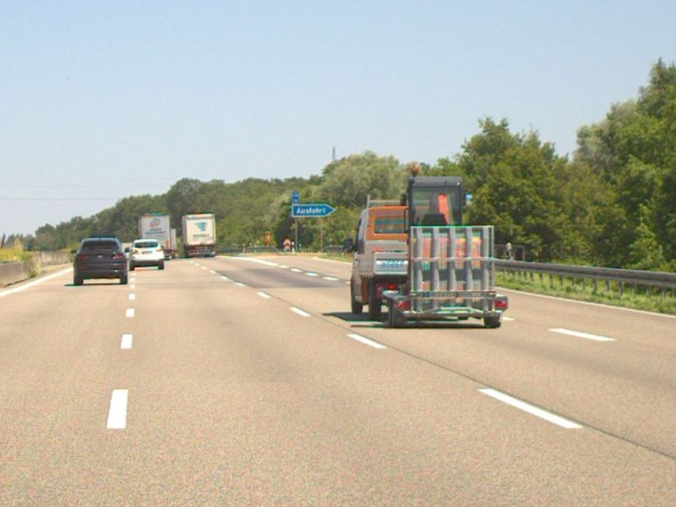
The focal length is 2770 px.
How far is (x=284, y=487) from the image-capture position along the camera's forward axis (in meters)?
17.4

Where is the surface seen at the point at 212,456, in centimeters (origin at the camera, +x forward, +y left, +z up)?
(1998, 91, -145)

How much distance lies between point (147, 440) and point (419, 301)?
2976 cm

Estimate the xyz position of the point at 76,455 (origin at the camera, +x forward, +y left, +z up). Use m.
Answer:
(19.91, 1.88, -1.44)

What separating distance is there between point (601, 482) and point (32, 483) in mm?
3641

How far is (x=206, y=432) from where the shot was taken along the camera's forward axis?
881 inches

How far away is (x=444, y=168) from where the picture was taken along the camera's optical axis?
4892 cm

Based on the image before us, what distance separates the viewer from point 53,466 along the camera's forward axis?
19017mm

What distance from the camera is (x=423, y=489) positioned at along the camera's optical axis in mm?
17299

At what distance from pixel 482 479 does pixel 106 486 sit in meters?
2.51

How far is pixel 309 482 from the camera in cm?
1780

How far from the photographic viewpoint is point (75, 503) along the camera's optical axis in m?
16.2

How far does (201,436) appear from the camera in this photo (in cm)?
2188

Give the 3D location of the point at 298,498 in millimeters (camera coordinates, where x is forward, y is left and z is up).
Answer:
(16666, 238, -1460)

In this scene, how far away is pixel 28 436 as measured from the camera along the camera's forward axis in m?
21.9
